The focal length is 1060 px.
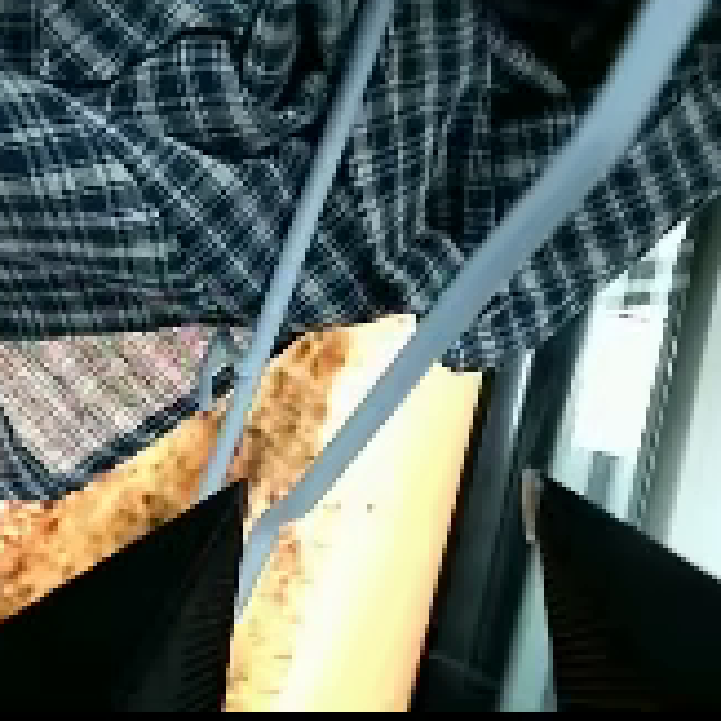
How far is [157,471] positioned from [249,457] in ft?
0.092

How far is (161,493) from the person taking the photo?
0.293 m

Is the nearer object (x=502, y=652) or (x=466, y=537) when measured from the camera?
(x=502, y=652)

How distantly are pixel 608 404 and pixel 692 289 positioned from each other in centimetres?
4.9

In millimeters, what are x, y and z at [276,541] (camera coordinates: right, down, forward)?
(-25, 53, 313)

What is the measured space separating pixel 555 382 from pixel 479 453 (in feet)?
0.114

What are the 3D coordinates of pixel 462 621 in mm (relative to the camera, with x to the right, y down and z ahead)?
(11, 29, 117)

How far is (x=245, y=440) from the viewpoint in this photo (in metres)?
0.306

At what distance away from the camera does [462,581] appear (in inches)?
5.03

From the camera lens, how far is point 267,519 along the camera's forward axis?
308 millimetres

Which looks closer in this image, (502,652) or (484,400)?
(502,652)

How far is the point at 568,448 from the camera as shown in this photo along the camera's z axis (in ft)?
1.169

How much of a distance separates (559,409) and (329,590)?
0.321 ft

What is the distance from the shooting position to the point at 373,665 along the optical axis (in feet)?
1.078

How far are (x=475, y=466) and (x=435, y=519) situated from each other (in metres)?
0.022

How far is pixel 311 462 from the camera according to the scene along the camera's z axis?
31.0 centimetres

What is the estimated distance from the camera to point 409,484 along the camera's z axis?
0.332m

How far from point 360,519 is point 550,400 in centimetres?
7.7

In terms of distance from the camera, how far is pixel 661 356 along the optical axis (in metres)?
0.360

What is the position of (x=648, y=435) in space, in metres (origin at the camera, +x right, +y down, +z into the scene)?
(0.097, 0.026, 0.360)
